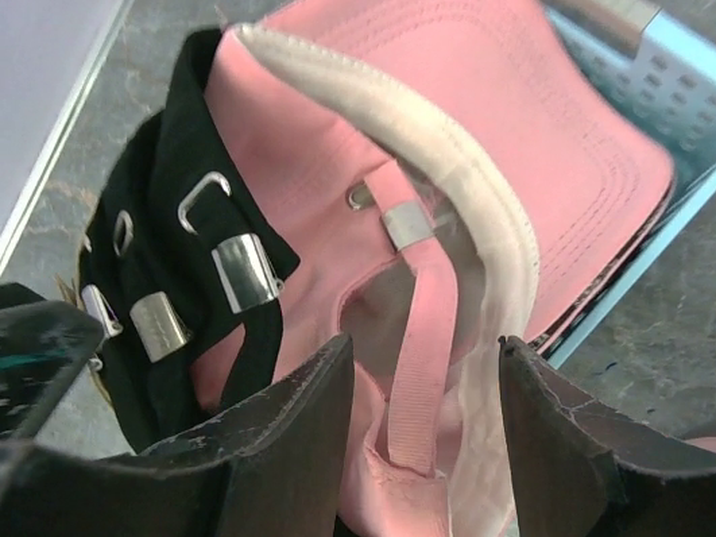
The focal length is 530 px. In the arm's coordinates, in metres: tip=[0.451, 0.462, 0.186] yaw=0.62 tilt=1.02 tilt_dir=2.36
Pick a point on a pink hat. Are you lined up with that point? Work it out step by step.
Pink hat: at (411, 126)
Spot straight below the gripper: (448, 354)
Error right in the picture ~ -0.029 m
Error up in the picture ~ 0.104 m
Picture right, in the arm's axes = (cos(yaw), sin(yaw)) = (cos(0.62), sin(0.62)) = (0.814, 0.581)
Picture up, in the arm's axes = (-sin(yaw), cos(yaw)) = (-0.581, 0.814)
Move = error right * picture right + error up * picture up = -0.029 * (0.814, 0.581) + 0.104 * (-0.581, 0.814) = (-0.084, 0.068) m
Goal = tip + move = (0.451, 0.462) + (-0.084, 0.068) = (0.367, 0.530) m
Distance to move = sqrt((-0.084)**2 + 0.068**2) = 0.108 m
Lined up (within 0.02 m)? 0.108 >= 0.02, so no
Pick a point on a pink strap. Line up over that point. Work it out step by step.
Pink strap: at (426, 344)
Spot straight below the gripper: (448, 354)
Error right in the picture ~ -0.007 m
Error up in the picture ~ 0.004 m
Picture right, in the arm's axes = (cos(yaw), sin(yaw)) = (cos(0.62), sin(0.62)) = (0.814, 0.581)
Picture up, in the arm's axes = (-sin(yaw), cos(yaw)) = (-0.581, 0.814)
Move = error right * picture right + error up * picture up = -0.007 * (0.814, 0.581) + 0.004 * (-0.581, 0.814) = (-0.008, -0.001) m
Goal = tip + move = (0.451, 0.462) + (-0.008, -0.001) = (0.443, 0.461) m
Distance to move = sqrt((-0.008)**2 + (-0.001)**2) = 0.008 m
Lined up already (within 0.02 m)? 0.008 < 0.02, so yes
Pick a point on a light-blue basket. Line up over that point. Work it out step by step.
Light-blue basket: at (691, 95)
Spot straight below the gripper: (448, 354)
Error right in the picture ~ 0.094 m
Error up in the picture ~ 0.114 m
Picture right, in the arm's axes = (cos(yaw), sin(yaw)) = (cos(0.62), sin(0.62)) = (0.814, 0.581)
Picture up, in the arm's axes = (-sin(yaw), cos(yaw)) = (-0.581, 0.814)
Move = error right * picture right + error up * picture up = 0.094 * (0.814, 0.581) + 0.114 * (-0.581, 0.814) = (0.010, 0.147) m
Goal = tip + move = (0.451, 0.462) + (0.010, 0.147) = (0.461, 0.609) m
Distance to move = sqrt(0.010**2 + 0.147**2) = 0.147 m
Lined up already (within 0.02 m)? 0.147 >= 0.02, so no
